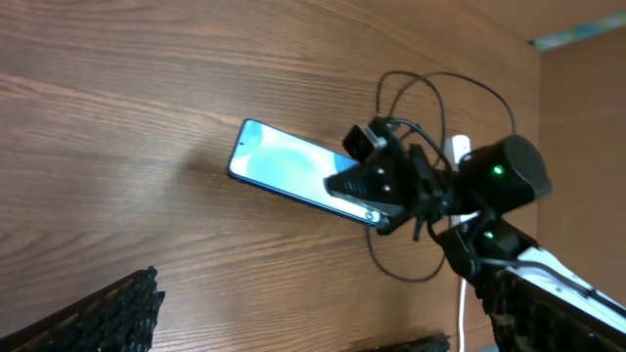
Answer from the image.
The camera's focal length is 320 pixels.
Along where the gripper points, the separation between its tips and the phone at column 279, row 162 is 0.21 meters.
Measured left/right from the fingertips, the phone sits 0.03 meters left.
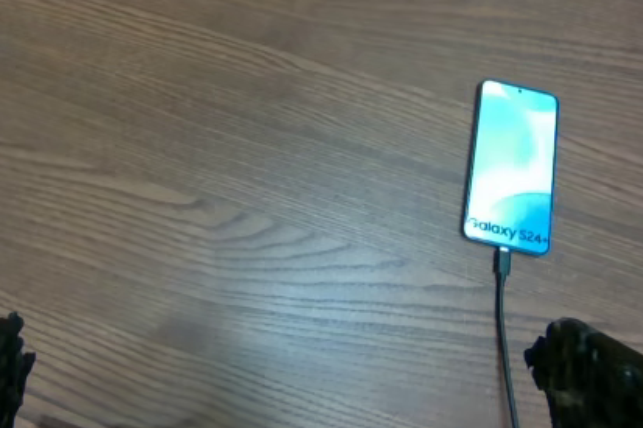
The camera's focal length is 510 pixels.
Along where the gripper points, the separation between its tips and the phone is 0.34 meters.
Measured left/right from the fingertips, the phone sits 0.22 meters right.
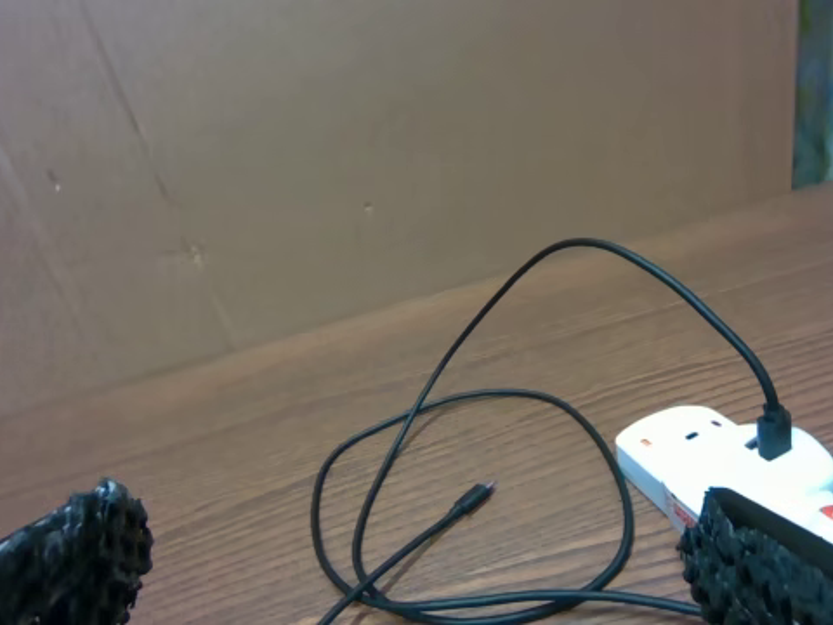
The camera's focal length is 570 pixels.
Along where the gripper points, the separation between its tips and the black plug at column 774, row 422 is 0.14 meters.
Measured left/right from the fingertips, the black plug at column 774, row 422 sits 0.16 meters right.
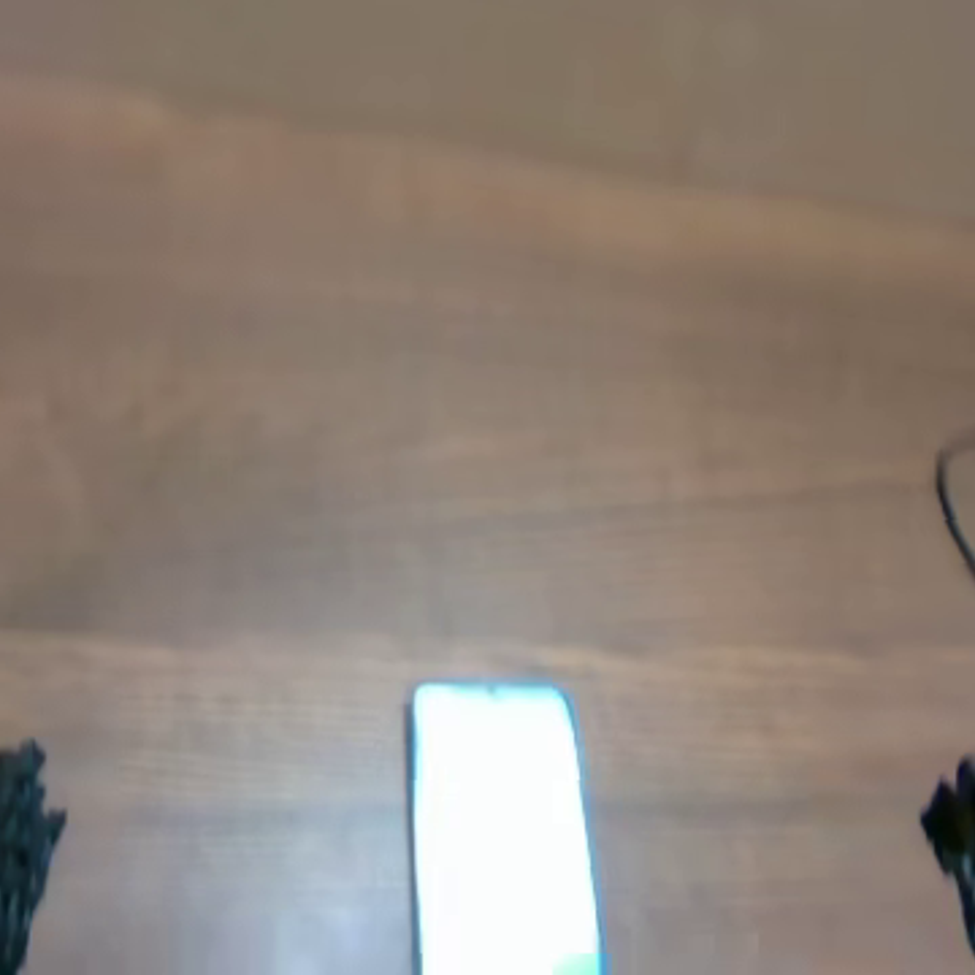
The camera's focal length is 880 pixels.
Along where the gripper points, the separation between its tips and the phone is 0.18 meters.
